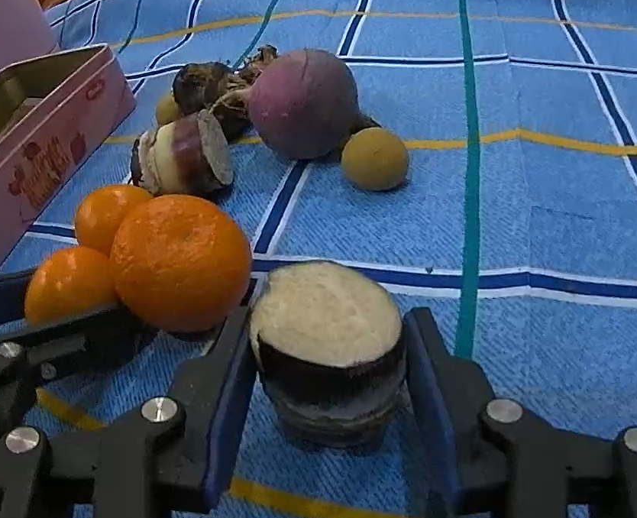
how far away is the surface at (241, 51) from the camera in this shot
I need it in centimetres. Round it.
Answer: It's 32 cm away.
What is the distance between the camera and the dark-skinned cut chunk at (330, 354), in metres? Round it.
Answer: That's 0.10 m.
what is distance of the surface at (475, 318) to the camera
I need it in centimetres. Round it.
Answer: The camera is 14 cm from the surface at (475, 318).
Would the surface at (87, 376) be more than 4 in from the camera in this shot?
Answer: Yes.
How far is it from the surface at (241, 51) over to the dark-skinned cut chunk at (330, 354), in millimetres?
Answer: Best guess: 283 mm.
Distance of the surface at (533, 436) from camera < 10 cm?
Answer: Yes.
